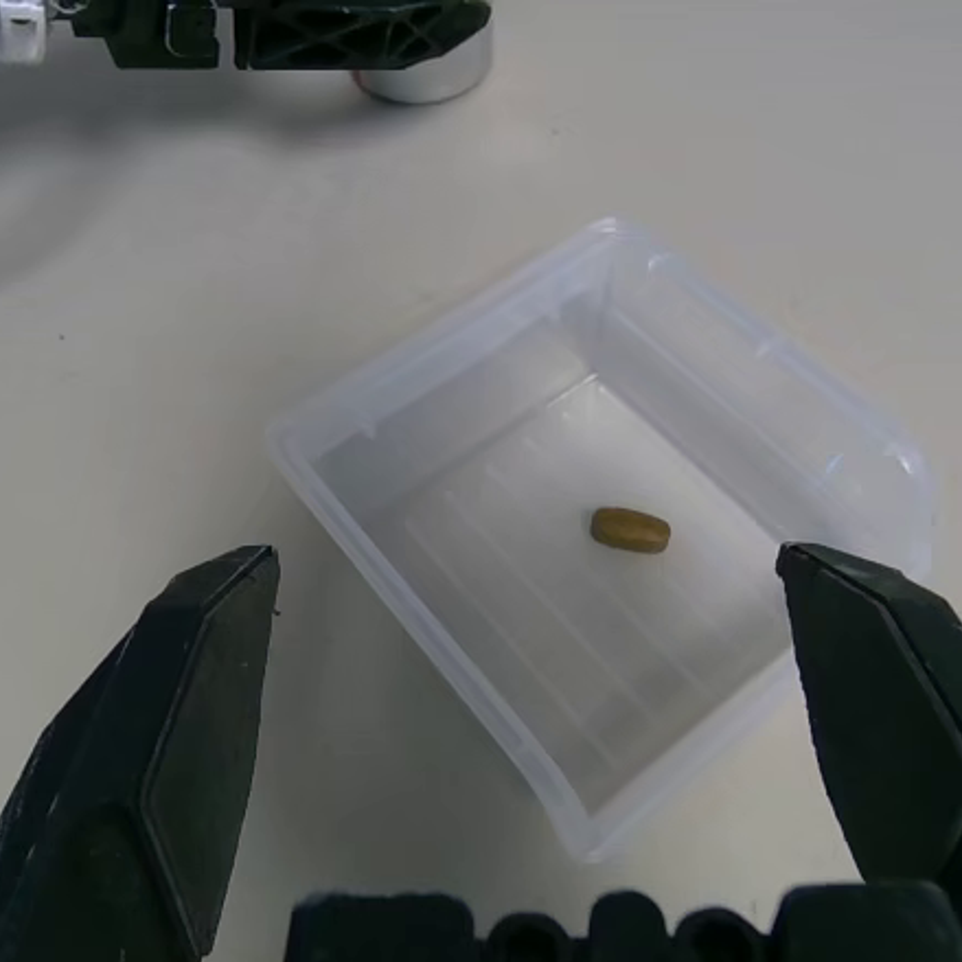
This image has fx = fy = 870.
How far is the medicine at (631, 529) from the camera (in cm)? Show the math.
Real size ≈ 1.9 cm
Edge pixels: (589, 523), (669, 536)
Size in pixels = sqrt((669 - 589)^2 + (536 - 523)^2) = 81 px
Distance from the camera = focal length * real size / size in pixels = 870 * 1.9 / 81 = 20.4 cm
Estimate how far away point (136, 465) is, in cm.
24.0
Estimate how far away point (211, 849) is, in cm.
9.2
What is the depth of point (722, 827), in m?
0.178
